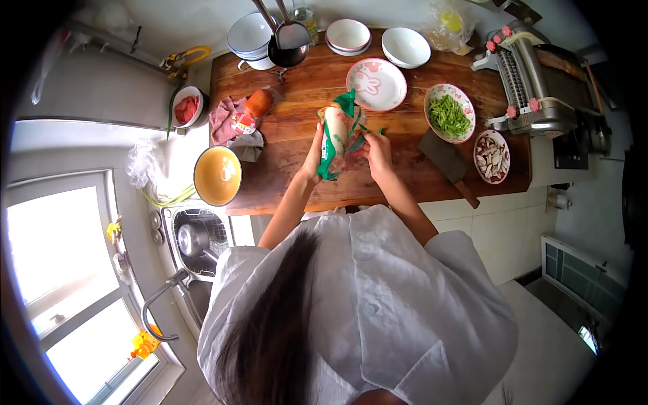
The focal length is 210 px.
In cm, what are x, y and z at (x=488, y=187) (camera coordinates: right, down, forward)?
(57.6, -3.6, 54.9)

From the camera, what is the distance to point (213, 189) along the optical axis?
562 millimetres

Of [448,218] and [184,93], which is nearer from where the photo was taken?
[184,93]

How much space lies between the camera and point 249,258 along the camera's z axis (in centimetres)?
30.5

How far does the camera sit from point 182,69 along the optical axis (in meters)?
0.507

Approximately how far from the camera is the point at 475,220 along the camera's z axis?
1.340m

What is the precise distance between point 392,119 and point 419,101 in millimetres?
113

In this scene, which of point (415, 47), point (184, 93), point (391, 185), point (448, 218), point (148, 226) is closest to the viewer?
point (391, 185)

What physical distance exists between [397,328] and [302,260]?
5.40 inches

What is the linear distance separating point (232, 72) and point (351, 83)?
396 millimetres

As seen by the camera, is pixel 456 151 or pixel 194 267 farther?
pixel 194 267

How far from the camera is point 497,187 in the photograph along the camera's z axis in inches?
21.44

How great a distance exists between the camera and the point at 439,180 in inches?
21.28

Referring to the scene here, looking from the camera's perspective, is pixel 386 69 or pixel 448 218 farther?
pixel 448 218

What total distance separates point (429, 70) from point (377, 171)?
1.501ft

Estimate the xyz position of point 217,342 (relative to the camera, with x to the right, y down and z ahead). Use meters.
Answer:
(-0.108, 0.149, 0.155)

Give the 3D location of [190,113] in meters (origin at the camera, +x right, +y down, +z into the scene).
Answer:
(-0.451, -0.290, 0.559)

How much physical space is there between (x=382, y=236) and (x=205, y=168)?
1.752ft

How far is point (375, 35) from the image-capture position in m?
0.487

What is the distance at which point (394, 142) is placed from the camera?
56.2 centimetres

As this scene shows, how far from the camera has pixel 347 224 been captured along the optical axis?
329 millimetres

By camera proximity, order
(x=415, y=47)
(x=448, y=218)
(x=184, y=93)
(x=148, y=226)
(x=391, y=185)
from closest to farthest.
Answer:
1. (x=391, y=185)
2. (x=415, y=47)
3. (x=184, y=93)
4. (x=148, y=226)
5. (x=448, y=218)

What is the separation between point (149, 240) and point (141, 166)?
34.0 cm
